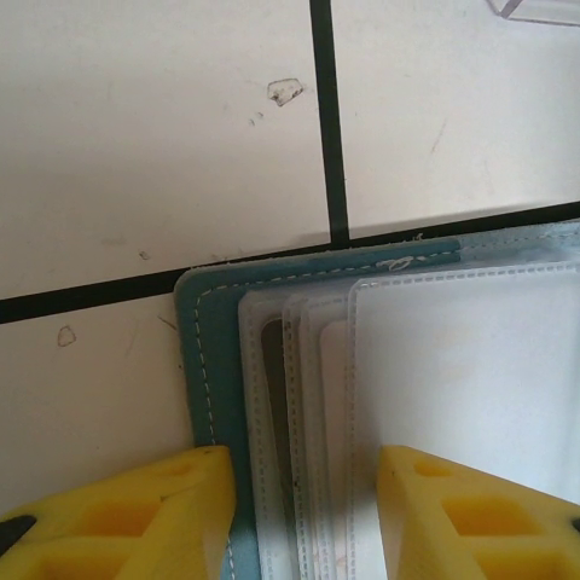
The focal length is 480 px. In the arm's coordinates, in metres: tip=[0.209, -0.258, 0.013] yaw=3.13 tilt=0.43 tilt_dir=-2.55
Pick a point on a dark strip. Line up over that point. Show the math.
Dark strip: at (271, 387)
Where the gripper would land: (302, 466)
Error right in the image ≈ -0.006 m
Error up in the image ≈ 0.018 m
Image right, in the arm's axes = (cos(yaw), sin(yaw)) = (cos(3.13), sin(3.13)) = (-1.000, 0.012)
Image up, in the arm's axes = (-sin(yaw), cos(yaw)) = (-0.012, -1.000)
Move = error right × image right + error up × image up = -0.006 × (-1.000, 0.012) + 0.018 × (-0.012, -1.000) = (0.006, -0.018) m
New position = tip + move = (0.209, -0.258) + (0.006, -0.018) = (0.215, -0.276) m
Length of the move = √(0.006² + (-0.018)²) = 0.019 m
Lined up before the move (within 0.02 m)? 0.019 < 0.02, so yes
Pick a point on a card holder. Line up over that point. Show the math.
Card holder: at (207, 364)
Where the gripper would land: (302, 466)
Error right in the image ≈ -0.016 m
Error up in the image ≈ 0.023 m
Image right, in the arm's axes = (cos(yaw), sin(yaw)) = (cos(3.13), sin(3.13)) = (-1.000, 0.012)
Image up, in the arm's axes = (-sin(yaw), cos(yaw)) = (-0.012, -1.000)
Move = error right × image right + error up × image up = -0.016 × (-1.000, 0.012) + 0.023 × (-0.012, -1.000) = (0.016, -0.023) m
New position = tip + move = (0.209, -0.258) + (0.016, -0.023) = (0.225, -0.281) m
Length of the move = √(0.016² + (-0.023)²) = 0.028 m
Lined up before the move (within 0.02 m)? 0.028 ≥ 0.02, so no
